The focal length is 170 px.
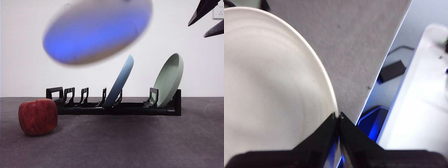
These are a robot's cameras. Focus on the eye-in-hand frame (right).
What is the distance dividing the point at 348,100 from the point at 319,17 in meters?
0.204

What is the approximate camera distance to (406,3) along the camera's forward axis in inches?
15.94

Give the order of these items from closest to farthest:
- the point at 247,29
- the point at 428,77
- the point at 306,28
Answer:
1. the point at 247,29
2. the point at 428,77
3. the point at 306,28

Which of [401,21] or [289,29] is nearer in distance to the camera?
[289,29]

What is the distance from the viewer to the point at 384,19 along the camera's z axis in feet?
1.286

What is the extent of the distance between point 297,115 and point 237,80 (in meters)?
0.071

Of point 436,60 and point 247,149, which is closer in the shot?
point 247,149

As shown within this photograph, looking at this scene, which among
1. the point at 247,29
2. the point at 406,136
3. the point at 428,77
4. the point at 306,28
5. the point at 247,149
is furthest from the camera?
the point at 306,28

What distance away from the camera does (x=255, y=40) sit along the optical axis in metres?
0.154

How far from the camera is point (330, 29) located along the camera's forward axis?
383 mm

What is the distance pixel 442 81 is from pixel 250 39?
0.360m

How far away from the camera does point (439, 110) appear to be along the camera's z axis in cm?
33.6

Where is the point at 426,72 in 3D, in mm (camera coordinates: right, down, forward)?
(192, -25, 357)

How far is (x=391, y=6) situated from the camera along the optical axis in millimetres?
403

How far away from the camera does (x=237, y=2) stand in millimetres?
330

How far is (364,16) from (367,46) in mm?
79

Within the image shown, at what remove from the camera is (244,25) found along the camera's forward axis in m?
0.149

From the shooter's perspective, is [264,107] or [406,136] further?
[406,136]

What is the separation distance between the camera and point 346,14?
1.296ft

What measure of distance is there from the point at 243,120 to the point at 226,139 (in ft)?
0.089

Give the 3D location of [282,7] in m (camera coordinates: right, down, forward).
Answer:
(-0.124, -0.179, 0.398)

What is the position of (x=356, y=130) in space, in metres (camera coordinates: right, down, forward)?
(0.012, 0.027, 0.099)

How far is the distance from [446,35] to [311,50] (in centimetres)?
37.9
